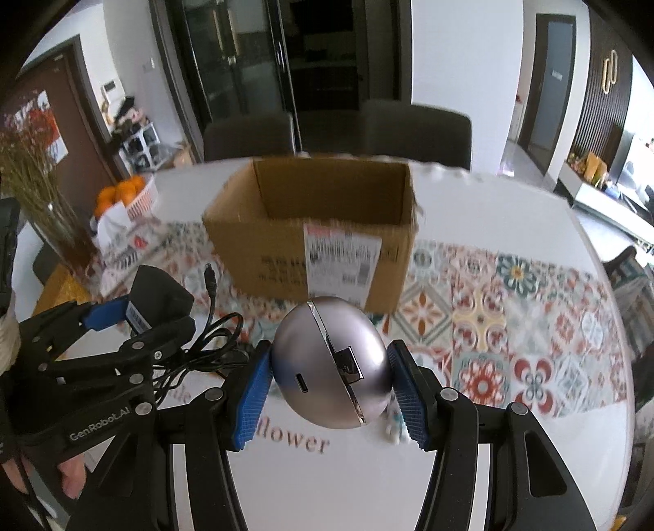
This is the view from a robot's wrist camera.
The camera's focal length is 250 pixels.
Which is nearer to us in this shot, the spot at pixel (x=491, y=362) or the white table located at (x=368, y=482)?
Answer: The white table located at (x=368, y=482) is closer.
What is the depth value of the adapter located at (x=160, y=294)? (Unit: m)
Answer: 0.13 m.
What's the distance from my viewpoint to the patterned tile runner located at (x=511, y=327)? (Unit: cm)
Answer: Around 30 cm.
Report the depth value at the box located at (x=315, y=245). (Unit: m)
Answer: I'd say 0.26 m.
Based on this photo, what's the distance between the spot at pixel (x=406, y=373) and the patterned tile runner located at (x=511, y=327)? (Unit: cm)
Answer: My estimate is 33 cm.
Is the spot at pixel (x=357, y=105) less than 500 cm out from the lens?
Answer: yes
